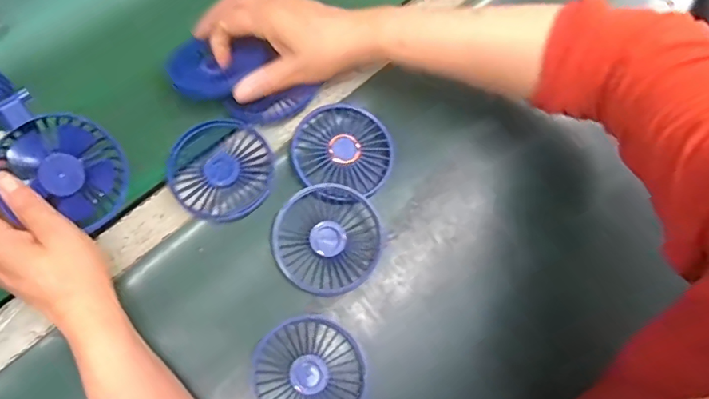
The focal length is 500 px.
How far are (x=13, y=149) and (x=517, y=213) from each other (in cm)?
40.7

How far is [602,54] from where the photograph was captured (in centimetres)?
37.6

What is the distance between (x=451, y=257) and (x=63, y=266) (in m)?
0.300

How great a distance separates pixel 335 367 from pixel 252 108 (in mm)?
229

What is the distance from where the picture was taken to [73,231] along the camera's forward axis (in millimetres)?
332

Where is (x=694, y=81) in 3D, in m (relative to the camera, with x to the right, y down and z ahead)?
(0.198, -0.069, 0.319)

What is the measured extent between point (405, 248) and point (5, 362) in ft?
1.077

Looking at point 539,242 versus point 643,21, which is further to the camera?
point 539,242

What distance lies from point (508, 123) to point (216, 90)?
11.27 inches

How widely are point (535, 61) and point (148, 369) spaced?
1.191ft

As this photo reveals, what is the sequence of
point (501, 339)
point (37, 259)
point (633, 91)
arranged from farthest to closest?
point (501, 339), point (633, 91), point (37, 259)

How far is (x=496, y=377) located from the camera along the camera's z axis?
0.441 metres

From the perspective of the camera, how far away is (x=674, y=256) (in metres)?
0.299

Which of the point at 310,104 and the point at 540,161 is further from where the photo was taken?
the point at 540,161

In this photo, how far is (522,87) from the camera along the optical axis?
41.4 centimetres

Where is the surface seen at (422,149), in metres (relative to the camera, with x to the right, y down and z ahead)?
(0.061, -0.045, 0.472)

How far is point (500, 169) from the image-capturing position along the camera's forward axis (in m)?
0.481

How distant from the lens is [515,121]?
0.518 meters

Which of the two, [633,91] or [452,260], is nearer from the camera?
[633,91]

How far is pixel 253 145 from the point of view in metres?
0.425

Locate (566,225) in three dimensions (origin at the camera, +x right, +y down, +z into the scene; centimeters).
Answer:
(18.5, 2.3, 46.1)

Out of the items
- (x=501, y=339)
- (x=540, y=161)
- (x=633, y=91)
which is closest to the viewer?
(x=633, y=91)

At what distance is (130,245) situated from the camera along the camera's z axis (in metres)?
0.390
